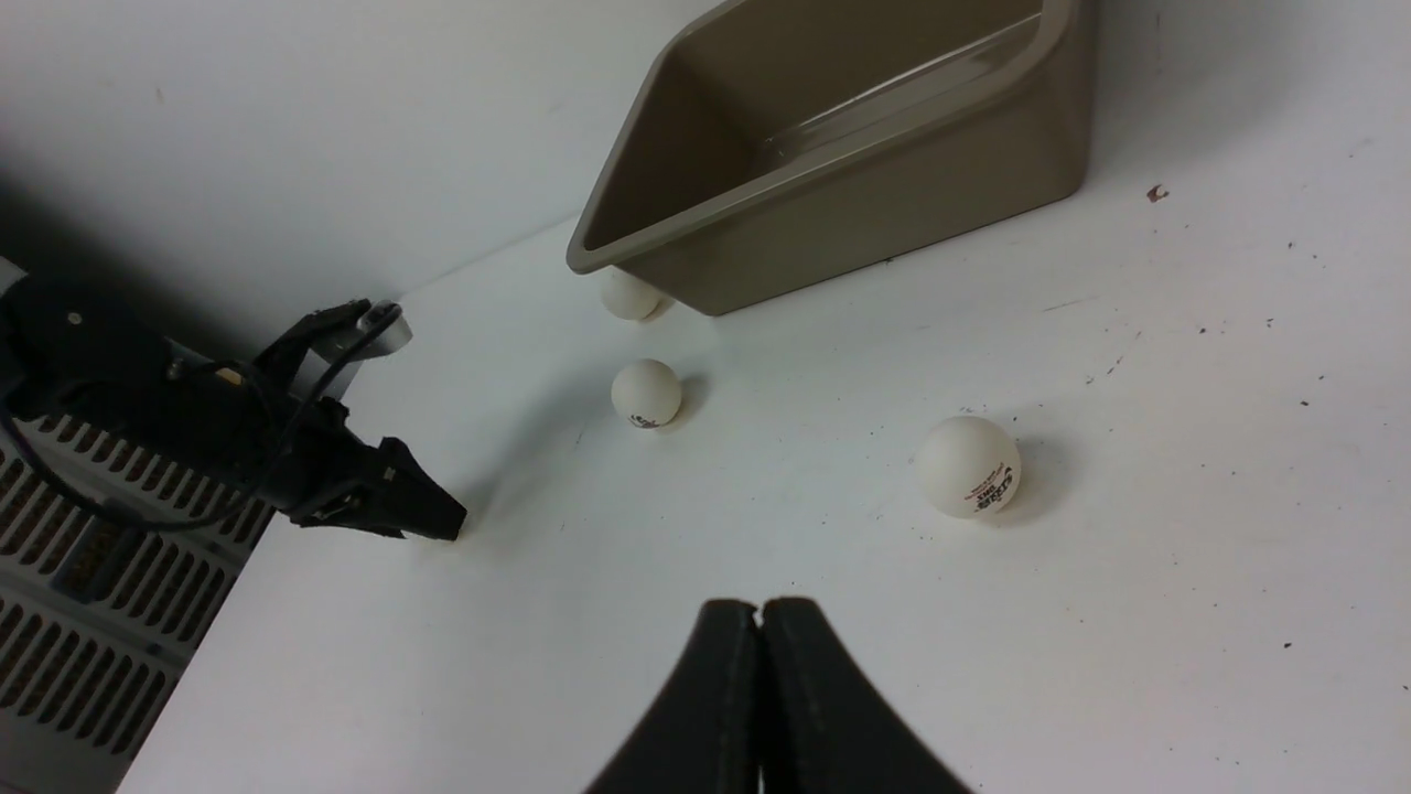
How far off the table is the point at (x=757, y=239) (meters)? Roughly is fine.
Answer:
0.06
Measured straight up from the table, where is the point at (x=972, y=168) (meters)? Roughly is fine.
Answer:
0.05
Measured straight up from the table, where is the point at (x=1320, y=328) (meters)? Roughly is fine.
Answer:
0.00
